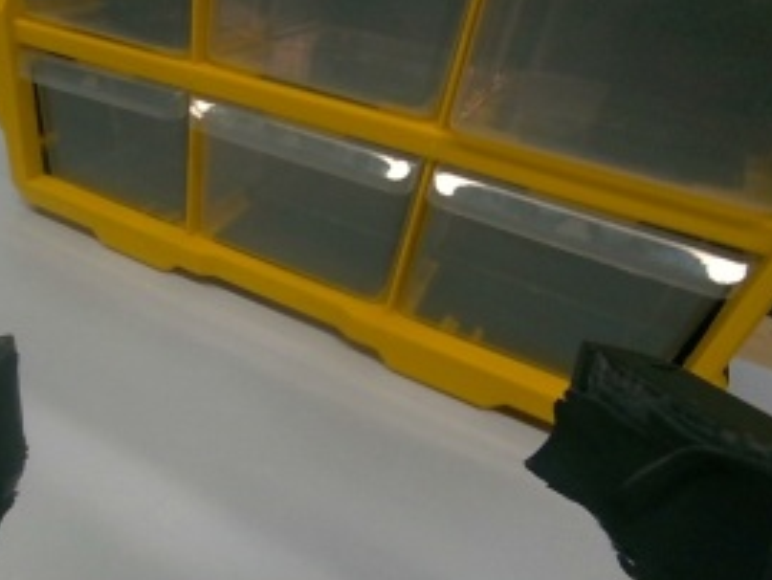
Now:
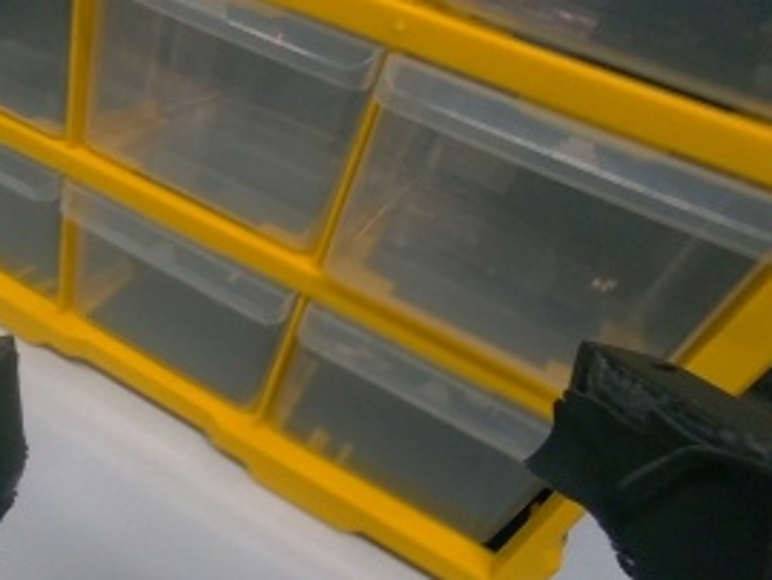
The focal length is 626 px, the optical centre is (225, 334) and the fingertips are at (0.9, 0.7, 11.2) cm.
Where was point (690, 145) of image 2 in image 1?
out of view
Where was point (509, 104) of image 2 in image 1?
out of view
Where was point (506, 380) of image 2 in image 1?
[650, 204]
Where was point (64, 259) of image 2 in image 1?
[191, 180]
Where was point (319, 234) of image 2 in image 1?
[441, 98]
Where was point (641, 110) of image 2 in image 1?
out of view
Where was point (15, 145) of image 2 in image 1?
[143, 72]
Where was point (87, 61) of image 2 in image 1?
out of view
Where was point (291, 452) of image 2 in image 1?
[425, 333]
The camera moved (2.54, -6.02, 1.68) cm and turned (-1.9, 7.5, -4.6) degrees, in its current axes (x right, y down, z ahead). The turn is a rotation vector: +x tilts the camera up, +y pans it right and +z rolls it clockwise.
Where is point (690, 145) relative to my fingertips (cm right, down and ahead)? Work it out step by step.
In image 1: out of view, so can't triangulate
Depth: about 16.2 cm
Right of the camera: about 12.2 cm
Down from the camera: about -5.0 cm
From the fingertips = (right, down, depth) - fingertips = (12.2, -5.0, 16.2) - (0.9, 0.7, 11.2) = (11.3, -5.7, 5.0) cm
Between the fingers? no
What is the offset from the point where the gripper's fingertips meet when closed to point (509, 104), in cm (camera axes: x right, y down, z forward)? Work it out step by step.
In image 1: out of view, so can't triangulate
Depth: about 17.7 cm
Right of the camera = (x - centre x) * depth / focal length = (509 - 225) * 17.7 / 626 = 8.0 cm
Down from the camera = (y - centre y) * depth / focal length = (104 - 334) * 17.7 / 626 = -6.5 cm
From the fingertips = (right, down, depth) - fingertips = (8.0, -6.5, 17.7) - (0.9, 0.7, 11.2) = (7.1, -7.2, 6.5) cm
Between the fingers? no
